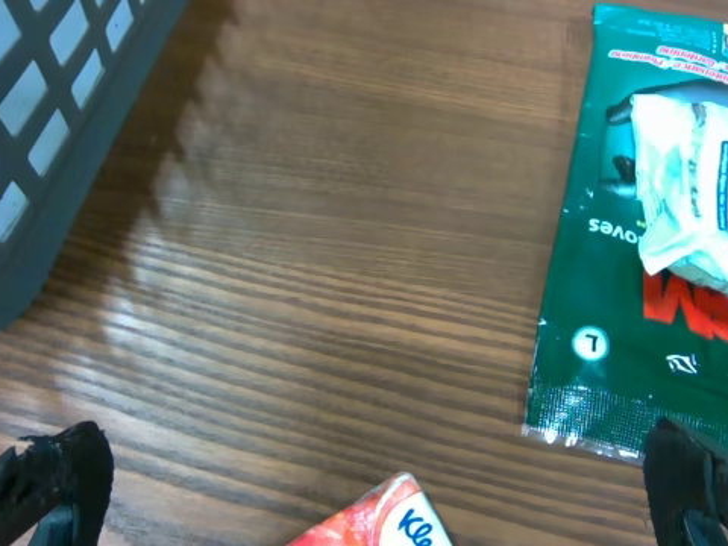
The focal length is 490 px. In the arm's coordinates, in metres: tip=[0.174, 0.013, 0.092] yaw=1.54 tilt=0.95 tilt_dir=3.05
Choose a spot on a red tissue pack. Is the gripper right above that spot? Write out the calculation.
Red tissue pack: pixel (389, 520)
Spot straight below the gripper: (361, 491)
Offset right in the picture ≈ 0.009 m
Offset up in the picture ≈ -0.011 m
Picture right, in the arm's axes = (cos(yaw), sin(yaw)) = (cos(1.54), sin(1.54)) = (0.031, 1.000)
Picture up, in the arm's axes = (-sin(yaw), cos(yaw)) = (-1.000, 0.031)
Move = offset right × picture right + offset up × picture up = 0.009 × (0.031, 1.000) + (-0.011) × (-1.000, 0.031) = (0.011, 0.009) m
Target = tip + move = (0.174, 0.013) + (0.011, 0.009) = (0.185, 0.022) m
Length of the move = √(0.011² + 0.009²) = 0.014 m
Lined up (within 0.02 m)? 0.014 < 0.02, so yes
